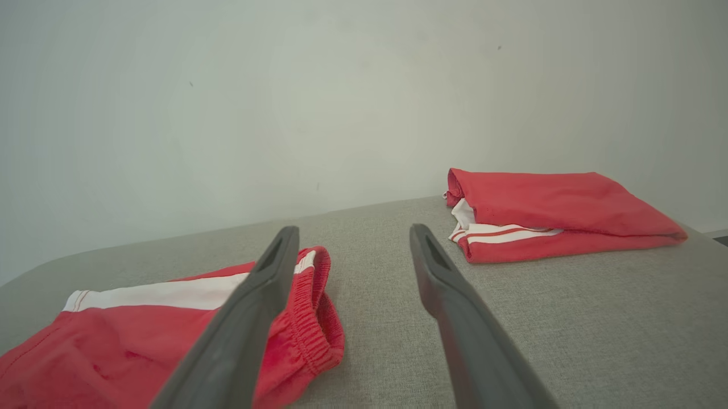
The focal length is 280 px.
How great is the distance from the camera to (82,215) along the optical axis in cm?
65.0

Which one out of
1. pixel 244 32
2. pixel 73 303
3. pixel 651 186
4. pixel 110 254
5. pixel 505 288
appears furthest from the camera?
pixel 651 186

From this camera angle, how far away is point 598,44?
0.49 meters

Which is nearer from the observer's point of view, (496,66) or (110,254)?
(110,254)

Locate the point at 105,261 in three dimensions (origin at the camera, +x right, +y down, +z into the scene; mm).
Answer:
(-382, 52, 403)

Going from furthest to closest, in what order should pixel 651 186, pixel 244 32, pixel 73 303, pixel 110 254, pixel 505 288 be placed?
pixel 651 186 → pixel 244 32 → pixel 110 254 → pixel 73 303 → pixel 505 288

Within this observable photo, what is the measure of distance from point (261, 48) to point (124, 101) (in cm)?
30.7

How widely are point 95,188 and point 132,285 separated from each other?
1.579ft

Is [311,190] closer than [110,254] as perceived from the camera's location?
No

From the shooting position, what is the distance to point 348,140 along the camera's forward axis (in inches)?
22.63

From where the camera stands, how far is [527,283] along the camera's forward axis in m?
0.24

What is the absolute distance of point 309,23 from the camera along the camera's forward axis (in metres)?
0.49

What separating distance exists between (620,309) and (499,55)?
0.48 metres

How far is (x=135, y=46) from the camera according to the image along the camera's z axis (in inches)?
19.91

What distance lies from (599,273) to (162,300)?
41.5cm

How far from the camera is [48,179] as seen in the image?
612 millimetres

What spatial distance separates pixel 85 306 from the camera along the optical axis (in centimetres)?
29.8

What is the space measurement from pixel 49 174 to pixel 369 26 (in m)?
0.78

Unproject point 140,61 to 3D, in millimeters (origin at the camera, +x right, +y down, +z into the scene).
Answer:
(-427, -315, 517)

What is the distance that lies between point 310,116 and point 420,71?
0.23 meters

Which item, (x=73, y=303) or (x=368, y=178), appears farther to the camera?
(x=368, y=178)

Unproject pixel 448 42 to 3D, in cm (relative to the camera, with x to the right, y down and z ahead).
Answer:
(15.3, -33.1, 49.8)

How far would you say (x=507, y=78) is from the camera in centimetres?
52.0
